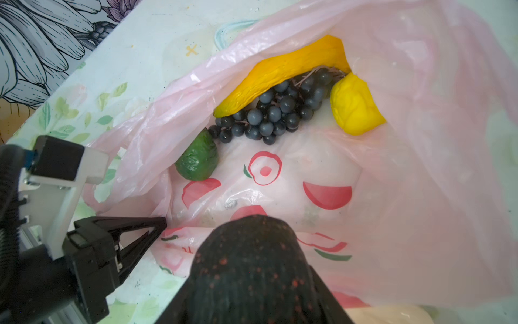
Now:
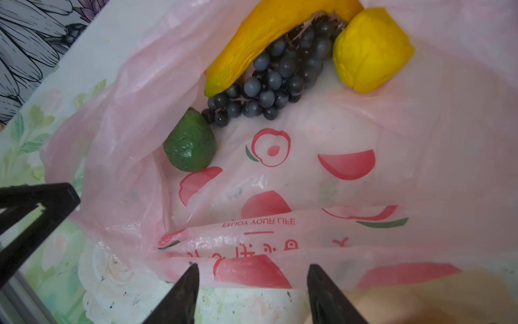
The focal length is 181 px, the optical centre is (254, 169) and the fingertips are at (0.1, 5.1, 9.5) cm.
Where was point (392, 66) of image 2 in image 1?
[376, 120]
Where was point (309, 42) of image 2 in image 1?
[309, 87]
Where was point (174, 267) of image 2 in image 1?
[169, 257]
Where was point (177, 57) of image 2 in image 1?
[196, 102]
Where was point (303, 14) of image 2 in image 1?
[304, 68]
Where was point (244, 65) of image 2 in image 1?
[250, 99]
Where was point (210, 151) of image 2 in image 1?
[212, 166]
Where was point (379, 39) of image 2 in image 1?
[367, 97]
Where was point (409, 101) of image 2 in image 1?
[387, 152]
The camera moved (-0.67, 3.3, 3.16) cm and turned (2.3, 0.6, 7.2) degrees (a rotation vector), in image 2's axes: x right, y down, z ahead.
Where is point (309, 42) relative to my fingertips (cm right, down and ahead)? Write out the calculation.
In image 1: (309, 87)
Lens distortion: small
Corrected for the turn = (309, 87) rotated by (-2.3, -0.6, -7.2) degrees = (296, 90)
Shift in y = 90 - 42 = 48 px
Pixels from centre = 90 - 169 = -79 px
Depth = (focal length * move down - pixels from centre * move ahead) / shift = (181 * 3.3 - (-79) * 3.16) / 48 = (597.3 - (-249.64)) / 48 = 846.94 / 48 = 17.6 cm
Right of the camera ~ 5.4 cm
Down from the camera ~ -11.5 cm
From the fingertips = (right, down, depth) - fingertips = (5.4, -11.5, 17.6) - (0.1, 5.1, 9.5) = (5.3, -16.6, 8.1) cm
Would closing now pinch that exact spot? no
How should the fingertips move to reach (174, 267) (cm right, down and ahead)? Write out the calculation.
In image 1: (169, 257)
Lens distortion: small, but non-square pixels can throw off triangulation
Estimated depth ~ 17.0 cm
Right of the camera ~ -7.5 cm
Down from the camera ~ 8.6 cm
From the fingertips = (right, down, depth) - fingertips = (-7.5, 8.6, 17.0) - (0.1, 5.1, 9.5) = (-7.6, 3.5, 7.5) cm
Would closing now pinch that exact spot? no
